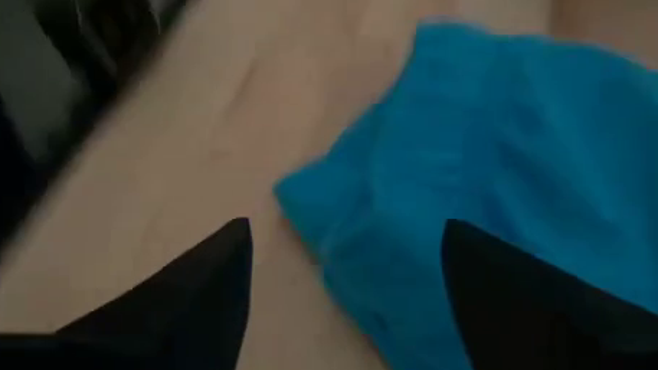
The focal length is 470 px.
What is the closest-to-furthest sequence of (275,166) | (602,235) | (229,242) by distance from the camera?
(229,242) < (602,235) < (275,166)

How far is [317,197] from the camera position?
6.98 inches

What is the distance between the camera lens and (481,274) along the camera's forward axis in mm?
88

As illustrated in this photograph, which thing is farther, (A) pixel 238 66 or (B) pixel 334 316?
(A) pixel 238 66

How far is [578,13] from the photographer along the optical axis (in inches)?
9.27

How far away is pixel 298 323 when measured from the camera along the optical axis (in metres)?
0.17

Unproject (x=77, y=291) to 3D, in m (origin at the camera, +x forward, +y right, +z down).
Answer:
(0.180, -0.099, 0.042)

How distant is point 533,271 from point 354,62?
0.558ft

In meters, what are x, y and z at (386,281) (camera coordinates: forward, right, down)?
(0.158, 0.019, 0.032)

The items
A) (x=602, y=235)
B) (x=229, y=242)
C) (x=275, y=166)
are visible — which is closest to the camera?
(x=229, y=242)

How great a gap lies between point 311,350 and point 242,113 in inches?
4.51

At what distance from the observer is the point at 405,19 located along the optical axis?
246mm

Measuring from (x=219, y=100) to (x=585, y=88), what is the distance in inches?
6.25

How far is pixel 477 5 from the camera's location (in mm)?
246

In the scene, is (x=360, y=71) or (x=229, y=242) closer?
(x=229, y=242)

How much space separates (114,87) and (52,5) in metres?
0.05

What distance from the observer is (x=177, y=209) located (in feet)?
0.65

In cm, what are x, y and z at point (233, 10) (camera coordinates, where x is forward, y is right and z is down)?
(26.5, -5.5, -10.1)

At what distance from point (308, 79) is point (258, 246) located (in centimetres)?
9.0

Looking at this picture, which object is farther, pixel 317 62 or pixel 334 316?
pixel 317 62

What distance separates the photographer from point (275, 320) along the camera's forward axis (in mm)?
168

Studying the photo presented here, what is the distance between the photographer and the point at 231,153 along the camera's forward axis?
0.689 ft
